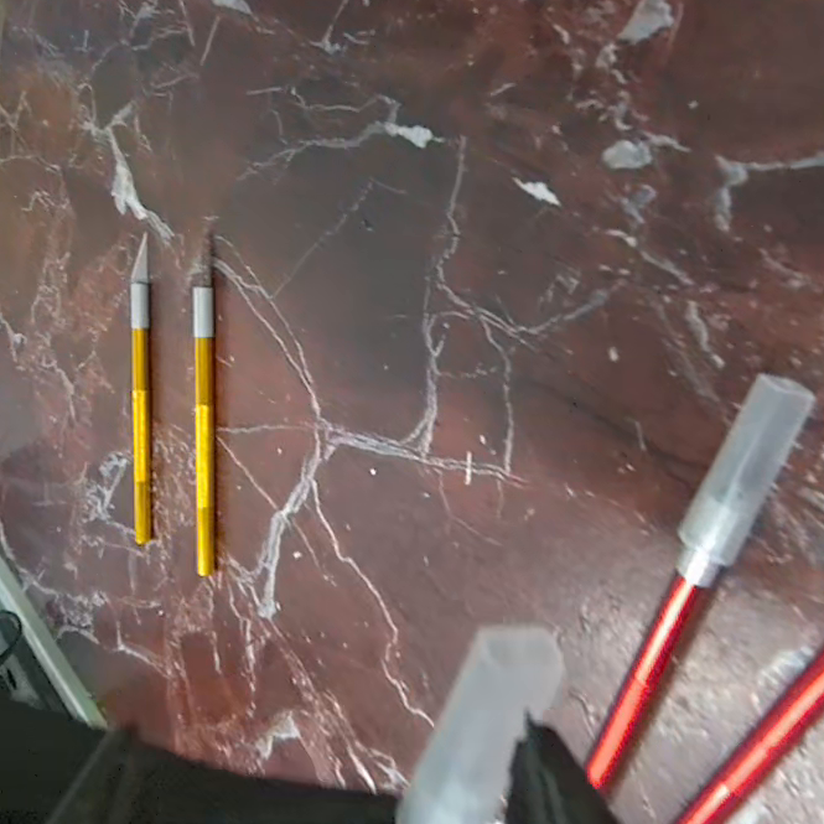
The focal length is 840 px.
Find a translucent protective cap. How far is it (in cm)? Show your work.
Position in the image: (778, 404)
Endpoints: (689, 580), (789, 380)
Size in the image = √((789 - 689)² + (580 - 380)²) = 224 px
Physical size ≈ 4.8 cm
Depth = focal length · physical size / size in the image = 840 · 4.8 / 224 = 18.0 cm
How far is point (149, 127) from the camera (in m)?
0.403
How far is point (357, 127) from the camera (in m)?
0.292
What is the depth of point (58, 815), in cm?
7.9
